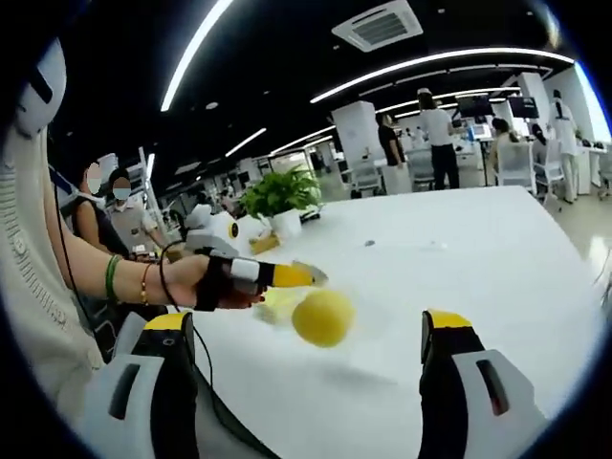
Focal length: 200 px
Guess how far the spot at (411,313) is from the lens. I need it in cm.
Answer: 31.5
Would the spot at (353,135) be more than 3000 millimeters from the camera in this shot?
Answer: yes
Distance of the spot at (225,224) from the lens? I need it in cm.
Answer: 27.6
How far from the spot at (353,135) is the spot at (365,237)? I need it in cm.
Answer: 535.0
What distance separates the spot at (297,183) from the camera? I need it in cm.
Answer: 90.8
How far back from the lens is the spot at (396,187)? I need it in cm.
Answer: 303.7
